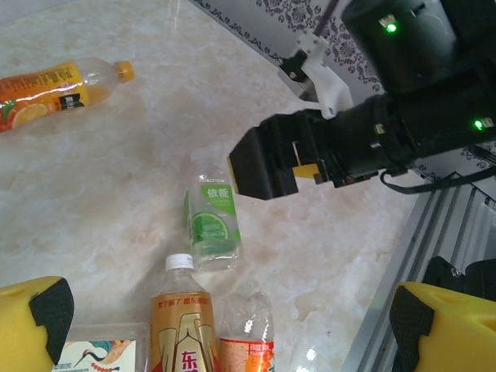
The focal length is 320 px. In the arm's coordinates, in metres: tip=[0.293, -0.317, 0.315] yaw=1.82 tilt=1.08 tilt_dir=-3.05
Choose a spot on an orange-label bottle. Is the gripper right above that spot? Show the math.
Orange-label bottle: at (183, 347)
Going straight down, the gripper lands at: (153, 362)
Error right in the picture ~ 0.025 m
Error up in the picture ~ 0.012 m
Picture right, in the arm's axes = (cos(yaw), sin(yaw)) = (cos(1.82), sin(1.82)) = (-0.247, 0.969)
Picture up, in the arm's axes = (-sin(yaw), cos(yaw)) = (-0.969, -0.247)
Move = error right * picture right + error up * picture up = 0.025 * (-0.247, 0.969) + 0.012 * (-0.969, -0.247) = (-0.018, 0.021) m
Goal = tip + move = (0.293, -0.317) + (-0.018, 0.021) = (0.275, -0.296) m
Length of the move = sqrt((-0.018)**2 + 0.021**2) = 0.028 m
Lined up (within 0.02 m)? 0.028 >= 0.02, so no
